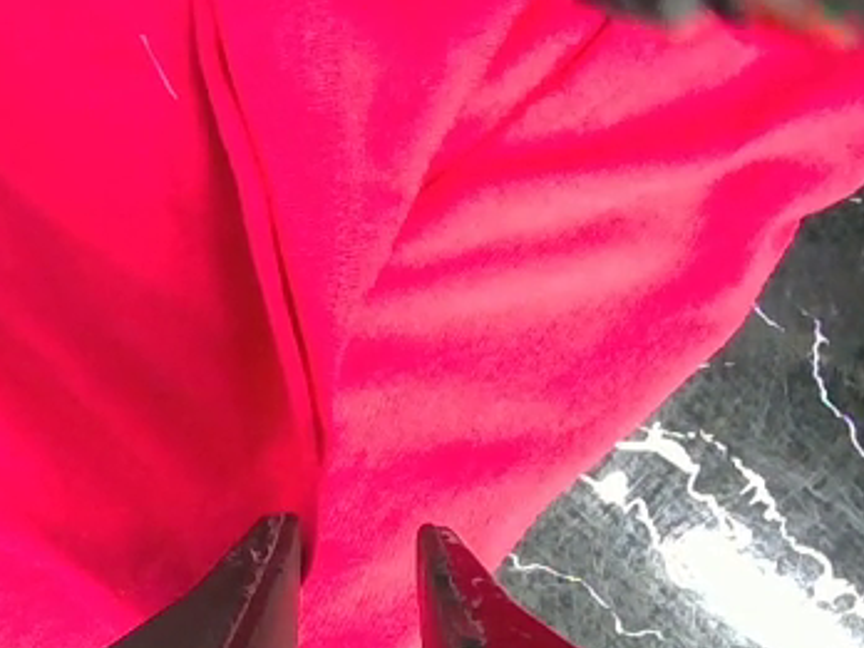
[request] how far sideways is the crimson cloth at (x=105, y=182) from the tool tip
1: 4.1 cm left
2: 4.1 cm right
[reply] 1
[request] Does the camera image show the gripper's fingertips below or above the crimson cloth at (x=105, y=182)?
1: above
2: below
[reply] 2
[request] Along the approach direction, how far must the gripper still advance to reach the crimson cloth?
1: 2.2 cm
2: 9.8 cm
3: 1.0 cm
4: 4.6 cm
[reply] 4
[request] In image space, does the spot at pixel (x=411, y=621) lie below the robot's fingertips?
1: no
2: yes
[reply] 2
